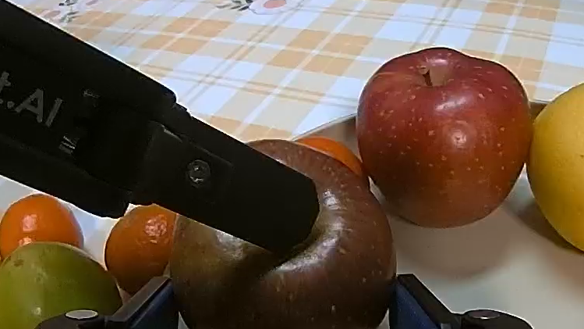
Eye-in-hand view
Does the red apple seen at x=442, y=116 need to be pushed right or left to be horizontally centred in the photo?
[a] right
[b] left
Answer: b
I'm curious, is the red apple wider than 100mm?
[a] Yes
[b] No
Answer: b
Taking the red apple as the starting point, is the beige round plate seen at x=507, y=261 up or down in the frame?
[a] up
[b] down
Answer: b
